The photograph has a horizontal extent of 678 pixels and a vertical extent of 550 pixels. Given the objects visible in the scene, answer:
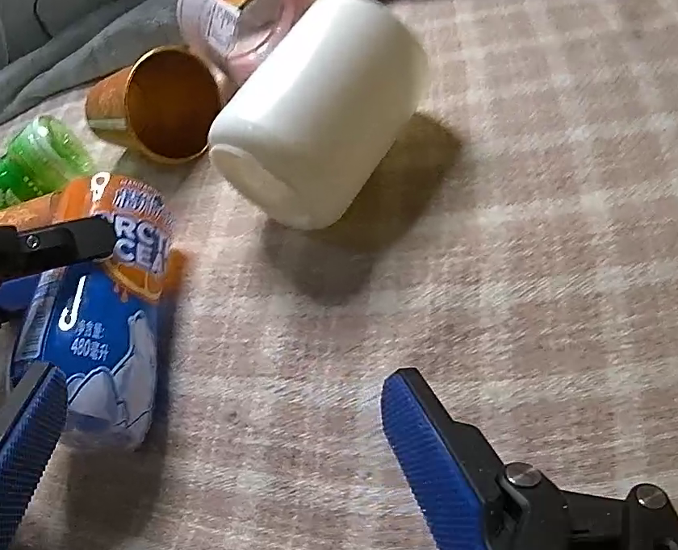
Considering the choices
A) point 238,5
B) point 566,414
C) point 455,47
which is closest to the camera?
point 566,414

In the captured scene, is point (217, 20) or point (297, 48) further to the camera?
point (217, 20)

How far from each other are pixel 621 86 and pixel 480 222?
11.7cm

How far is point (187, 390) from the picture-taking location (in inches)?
8.38

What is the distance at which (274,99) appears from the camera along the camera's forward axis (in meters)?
0.191

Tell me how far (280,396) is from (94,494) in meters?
0.102

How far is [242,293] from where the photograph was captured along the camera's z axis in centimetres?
23.2

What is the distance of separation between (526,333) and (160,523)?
165mm

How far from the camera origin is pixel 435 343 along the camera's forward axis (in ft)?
0.621

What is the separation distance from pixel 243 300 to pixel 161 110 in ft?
0.495

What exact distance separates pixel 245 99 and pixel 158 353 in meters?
0.127

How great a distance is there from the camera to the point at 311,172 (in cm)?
19.4

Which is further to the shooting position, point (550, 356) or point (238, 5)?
point (238, 5)

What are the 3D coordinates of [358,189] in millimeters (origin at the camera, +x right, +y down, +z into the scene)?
(9, -37, 219)

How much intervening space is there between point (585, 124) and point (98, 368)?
0.245 m

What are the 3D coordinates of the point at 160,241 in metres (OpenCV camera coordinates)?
(-0.082, -0.015, 0.218)

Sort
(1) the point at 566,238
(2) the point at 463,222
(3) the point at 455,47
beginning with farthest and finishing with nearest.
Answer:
1. (3) the point at 455,47
2. (2) the point at 463,222
3. (1) the point at 566,238

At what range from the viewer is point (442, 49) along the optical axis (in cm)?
27.7

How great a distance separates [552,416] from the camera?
160 mm

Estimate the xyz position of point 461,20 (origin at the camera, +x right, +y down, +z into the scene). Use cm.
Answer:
(8.7, -15.9, 28.5)

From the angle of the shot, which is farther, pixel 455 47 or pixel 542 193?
pixel 455 47

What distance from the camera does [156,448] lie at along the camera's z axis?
20.1 cm

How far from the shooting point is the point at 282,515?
0.172 m
